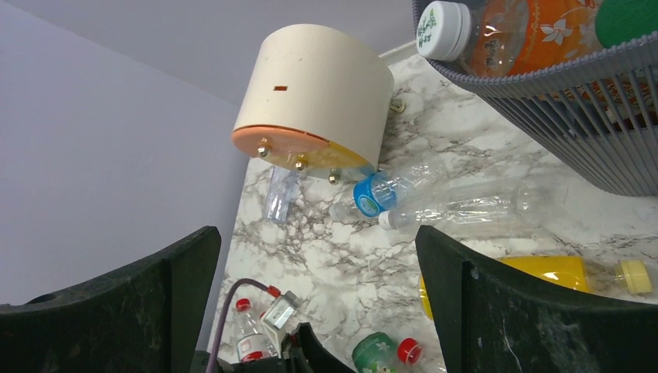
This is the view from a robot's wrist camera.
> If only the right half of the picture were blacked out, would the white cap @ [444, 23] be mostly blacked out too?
yes
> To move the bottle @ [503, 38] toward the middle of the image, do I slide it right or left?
left
